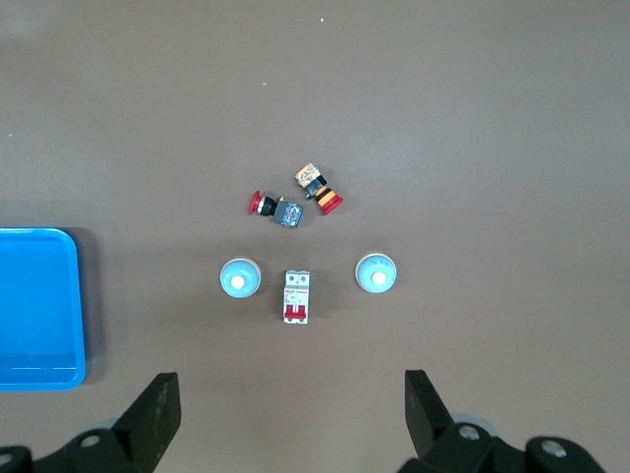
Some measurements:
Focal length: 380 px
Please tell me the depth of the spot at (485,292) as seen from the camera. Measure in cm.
61.8 centimetres
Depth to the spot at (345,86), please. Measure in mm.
584 millimetres
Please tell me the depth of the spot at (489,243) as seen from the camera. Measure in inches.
24.0 inches
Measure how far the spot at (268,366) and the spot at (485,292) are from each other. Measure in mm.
376 millimetres
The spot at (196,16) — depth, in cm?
57.5 centimetres
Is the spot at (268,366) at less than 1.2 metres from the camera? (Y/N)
Y
